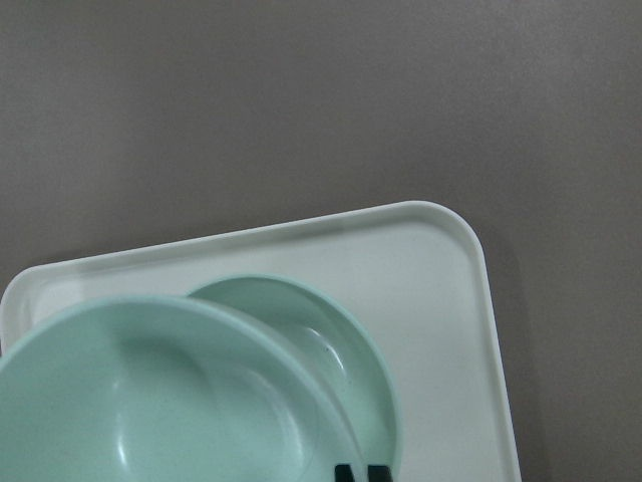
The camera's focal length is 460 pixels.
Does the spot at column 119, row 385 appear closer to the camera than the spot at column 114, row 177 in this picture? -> yep
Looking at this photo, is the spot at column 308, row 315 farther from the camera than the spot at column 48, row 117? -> nope
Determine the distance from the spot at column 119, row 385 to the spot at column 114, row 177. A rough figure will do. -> 0.15 metres
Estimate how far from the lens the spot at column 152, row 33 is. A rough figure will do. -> 0.30 metres
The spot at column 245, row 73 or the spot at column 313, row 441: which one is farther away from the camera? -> the spot at column 245, row 73
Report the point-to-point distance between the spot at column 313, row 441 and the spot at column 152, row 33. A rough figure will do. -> 0.26 metres
